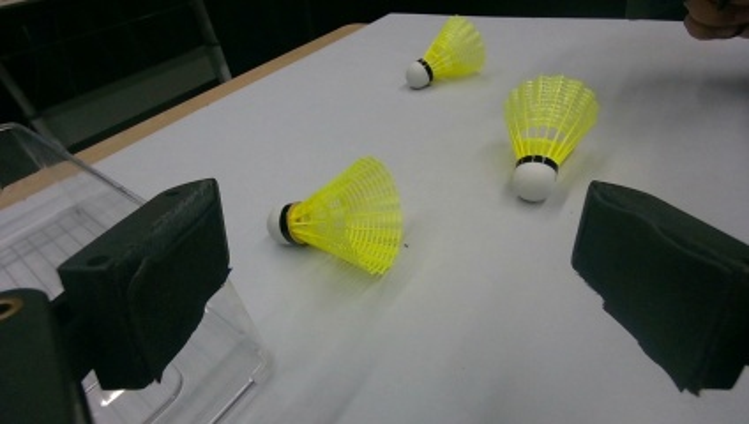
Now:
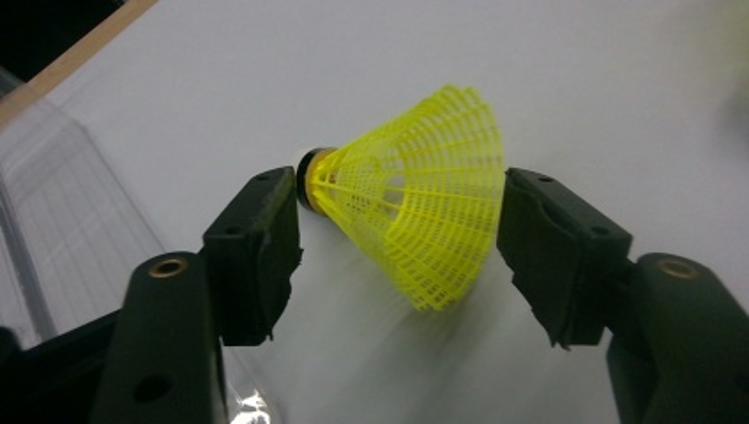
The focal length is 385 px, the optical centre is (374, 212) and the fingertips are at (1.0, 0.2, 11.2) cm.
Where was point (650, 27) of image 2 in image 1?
[469, 156]
